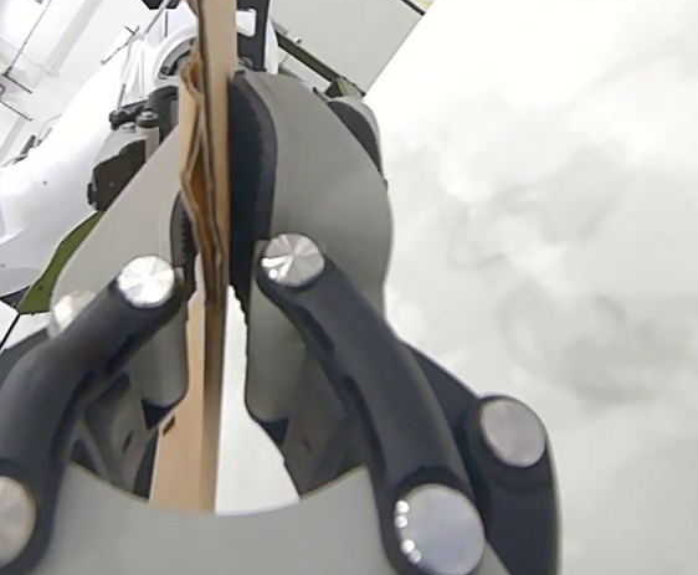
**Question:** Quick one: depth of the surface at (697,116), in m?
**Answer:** 0.29 m

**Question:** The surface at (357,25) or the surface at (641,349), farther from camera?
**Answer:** the surface at (357,25)

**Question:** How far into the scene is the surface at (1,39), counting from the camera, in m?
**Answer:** 5.42 m

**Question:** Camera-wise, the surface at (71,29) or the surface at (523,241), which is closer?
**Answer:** the surface at (523,241)

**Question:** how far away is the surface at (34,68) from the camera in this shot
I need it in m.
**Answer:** 5.21 m

